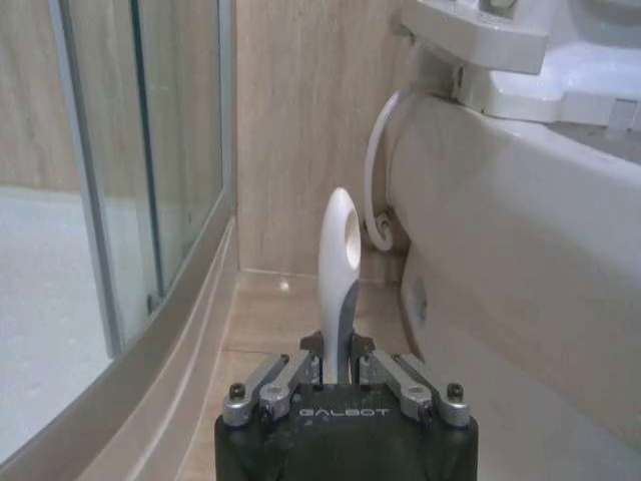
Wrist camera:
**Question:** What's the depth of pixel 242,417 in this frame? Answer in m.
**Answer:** From where the picture was taken, pixel 242,417 is about 0.118 m away.

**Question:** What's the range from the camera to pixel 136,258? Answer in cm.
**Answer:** The z-distance from the camera to pixel 136,258 is 42.1 cm.

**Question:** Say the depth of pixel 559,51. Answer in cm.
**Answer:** Pixel 559,51 sits 41.1 cm from the camera.

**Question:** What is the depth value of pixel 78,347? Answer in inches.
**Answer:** The depth of pixel 78,347 is 20.1 in.

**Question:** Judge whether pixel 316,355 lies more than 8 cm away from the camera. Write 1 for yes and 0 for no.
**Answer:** 1

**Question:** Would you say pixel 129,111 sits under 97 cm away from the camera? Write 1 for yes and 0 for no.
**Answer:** 1

